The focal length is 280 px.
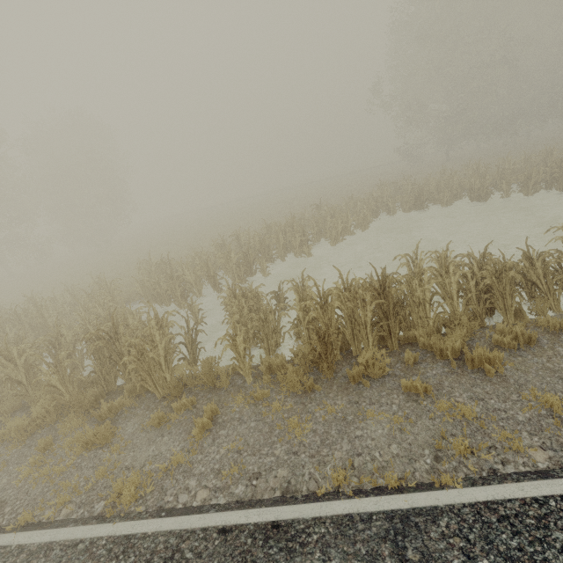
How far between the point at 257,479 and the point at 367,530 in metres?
1.70

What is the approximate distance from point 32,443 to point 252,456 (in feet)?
17.5

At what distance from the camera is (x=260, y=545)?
3.36m

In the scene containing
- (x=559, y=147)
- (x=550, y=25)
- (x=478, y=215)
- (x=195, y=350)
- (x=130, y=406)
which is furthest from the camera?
(x=550, y=25)

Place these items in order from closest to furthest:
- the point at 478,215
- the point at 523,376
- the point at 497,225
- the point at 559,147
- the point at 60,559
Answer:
the point at 60,559, the point at 523,376, the point at 497,225, the point at 478,215, the point at 559,147

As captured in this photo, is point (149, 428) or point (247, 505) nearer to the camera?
point (247, 505)

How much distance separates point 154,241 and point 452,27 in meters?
32.3

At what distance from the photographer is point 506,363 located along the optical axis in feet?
16.6

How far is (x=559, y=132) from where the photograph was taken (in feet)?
108

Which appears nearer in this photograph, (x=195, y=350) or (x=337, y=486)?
(x=337, y=486)

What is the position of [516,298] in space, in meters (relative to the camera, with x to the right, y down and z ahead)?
(6.15, 0.45, 7.36)

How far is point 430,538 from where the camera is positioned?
3.05 meters

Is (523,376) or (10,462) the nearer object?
(523,376)

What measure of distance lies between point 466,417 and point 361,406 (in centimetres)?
159

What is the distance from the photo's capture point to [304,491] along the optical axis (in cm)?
394

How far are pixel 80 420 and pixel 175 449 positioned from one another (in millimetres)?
2924

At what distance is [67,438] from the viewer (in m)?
5.91

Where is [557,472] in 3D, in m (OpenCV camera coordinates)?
(3.32, 2.31, 3.39)

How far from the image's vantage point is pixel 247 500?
3992 millimetres

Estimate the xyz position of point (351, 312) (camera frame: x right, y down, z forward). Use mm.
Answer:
(1576, 704, 6344)

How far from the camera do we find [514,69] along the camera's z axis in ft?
84.4

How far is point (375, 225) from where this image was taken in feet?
59.5

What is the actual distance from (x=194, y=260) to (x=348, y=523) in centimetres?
1330
